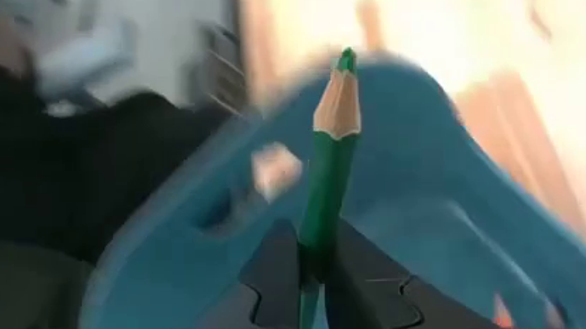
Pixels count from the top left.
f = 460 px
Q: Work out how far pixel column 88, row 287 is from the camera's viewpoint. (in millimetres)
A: roughly 642 millimetres
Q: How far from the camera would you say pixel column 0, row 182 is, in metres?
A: roughly 0.603 metres
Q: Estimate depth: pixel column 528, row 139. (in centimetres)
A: roughly 25.6 centimetres
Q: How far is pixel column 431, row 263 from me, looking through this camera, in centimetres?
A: roughly 25.6 centimetres
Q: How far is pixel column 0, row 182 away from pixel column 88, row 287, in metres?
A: roughly 0.189 metres
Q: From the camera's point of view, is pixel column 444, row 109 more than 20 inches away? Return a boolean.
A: false
